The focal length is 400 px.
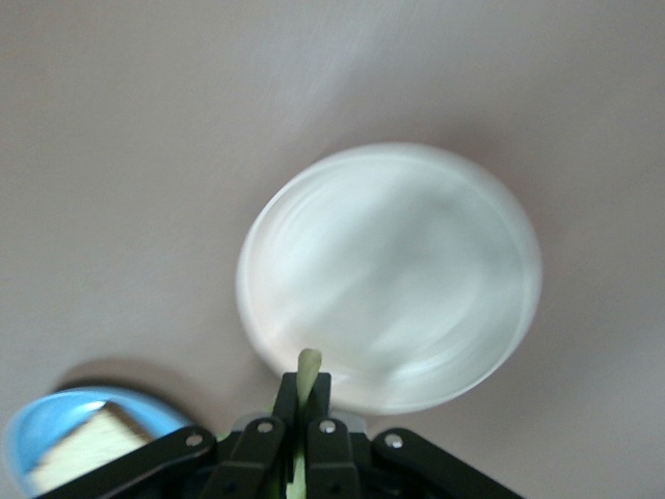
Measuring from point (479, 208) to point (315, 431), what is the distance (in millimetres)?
192

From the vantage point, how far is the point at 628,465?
34.3 centimetres

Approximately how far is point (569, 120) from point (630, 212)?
77 mm

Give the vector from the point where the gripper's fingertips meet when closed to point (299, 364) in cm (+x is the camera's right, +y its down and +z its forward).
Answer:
(-0.3, -1.7, -1.0)

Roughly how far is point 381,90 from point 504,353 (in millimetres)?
200

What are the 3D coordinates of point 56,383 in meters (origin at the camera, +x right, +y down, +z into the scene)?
(-0.259, 0.123, 0.370)

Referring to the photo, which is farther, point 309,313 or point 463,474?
point 309,313

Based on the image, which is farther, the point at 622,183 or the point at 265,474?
the point at 622,183

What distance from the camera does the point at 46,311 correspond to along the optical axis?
341mm

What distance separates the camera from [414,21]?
0.771 ft

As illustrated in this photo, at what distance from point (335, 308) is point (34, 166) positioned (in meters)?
0.245

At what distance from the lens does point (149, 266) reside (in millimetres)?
315

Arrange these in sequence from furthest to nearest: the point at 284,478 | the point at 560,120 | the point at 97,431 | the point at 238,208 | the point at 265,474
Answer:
1. the point at 97,431
2. the point at 238,208
3. the point at 560,120
4. the point at 284,478
5. the point at 265,474

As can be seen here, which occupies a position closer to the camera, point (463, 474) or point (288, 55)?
point (463, 474)

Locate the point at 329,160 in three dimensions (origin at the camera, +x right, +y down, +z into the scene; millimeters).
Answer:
(-3, -61, 270)

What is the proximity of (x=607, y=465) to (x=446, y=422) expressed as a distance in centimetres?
14.5

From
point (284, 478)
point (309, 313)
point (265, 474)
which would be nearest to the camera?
point (265, 474)

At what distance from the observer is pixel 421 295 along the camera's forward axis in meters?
0.296

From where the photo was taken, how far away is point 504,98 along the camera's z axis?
24.6 cm

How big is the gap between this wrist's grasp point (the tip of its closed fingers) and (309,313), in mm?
148

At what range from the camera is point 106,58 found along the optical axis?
0.260 m

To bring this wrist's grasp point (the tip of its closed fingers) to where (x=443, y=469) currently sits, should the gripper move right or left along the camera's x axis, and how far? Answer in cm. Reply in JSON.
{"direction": "right", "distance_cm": 3.7}

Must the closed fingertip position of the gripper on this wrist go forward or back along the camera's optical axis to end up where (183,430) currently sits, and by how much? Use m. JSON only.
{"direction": "back", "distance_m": 0.052}

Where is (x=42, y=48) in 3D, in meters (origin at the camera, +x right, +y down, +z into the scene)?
(-0.192, -0.133, 0.261)

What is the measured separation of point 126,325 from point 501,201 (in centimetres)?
31.3

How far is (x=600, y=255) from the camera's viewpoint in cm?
27.7

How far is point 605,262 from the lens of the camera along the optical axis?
0.914 feet
